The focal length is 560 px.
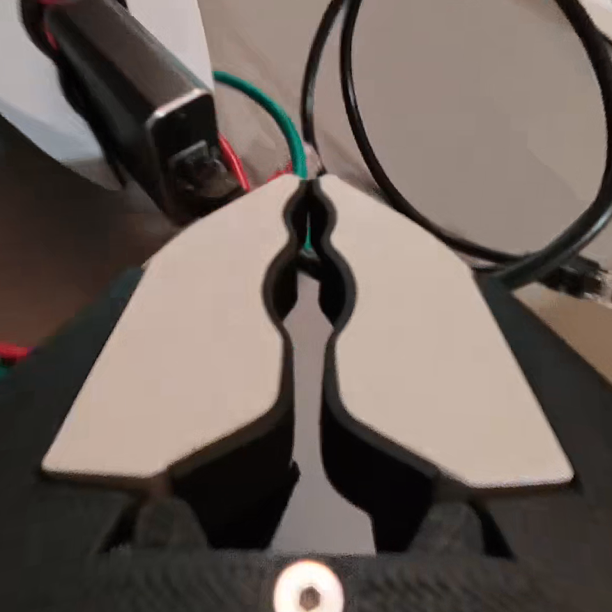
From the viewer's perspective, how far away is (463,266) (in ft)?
0.324

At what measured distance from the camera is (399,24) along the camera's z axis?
0.337 metres

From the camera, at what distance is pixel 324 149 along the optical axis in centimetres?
26.8

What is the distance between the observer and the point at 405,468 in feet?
0.233

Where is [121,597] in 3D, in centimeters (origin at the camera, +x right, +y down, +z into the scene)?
(-1.6, 2.5, 5.6)

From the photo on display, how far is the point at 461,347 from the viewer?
84mm

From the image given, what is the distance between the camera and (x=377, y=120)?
287mm

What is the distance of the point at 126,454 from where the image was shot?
71 mm

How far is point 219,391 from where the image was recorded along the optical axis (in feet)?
0.256

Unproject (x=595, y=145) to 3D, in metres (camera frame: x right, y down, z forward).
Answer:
(0.171, -0.096, 0.318)

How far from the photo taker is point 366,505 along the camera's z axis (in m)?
0.081
